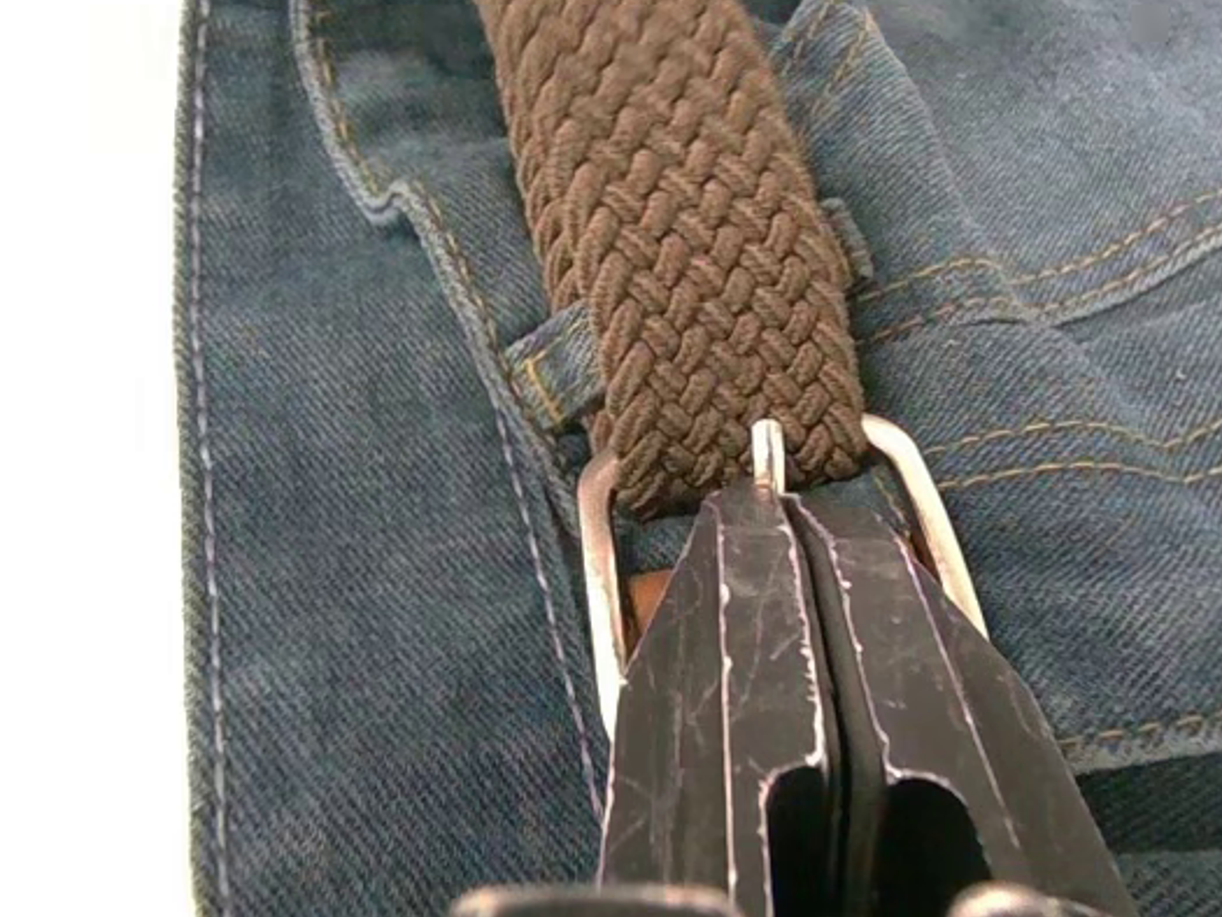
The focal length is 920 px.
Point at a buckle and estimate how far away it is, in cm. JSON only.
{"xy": [601, 557], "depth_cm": 10.1}
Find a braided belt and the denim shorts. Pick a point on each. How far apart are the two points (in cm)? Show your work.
Braided belt: pixel (655, 205), depth ~ 10.8 cm
Denim shorts: pixel (1188, 392), depth ~ 12.3 cm
Gap across the image ~ 7.4 cm
Depth gap = 12.3 - 10.8 = 1.5 cm
Total distance = sqrt(gap across the image**2 + depth gap**2) = sqrt(7.4**2 + 1.5**2) = 7.6 cm
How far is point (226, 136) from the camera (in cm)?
13.8
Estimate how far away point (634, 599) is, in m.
0.101
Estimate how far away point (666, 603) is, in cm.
7.6
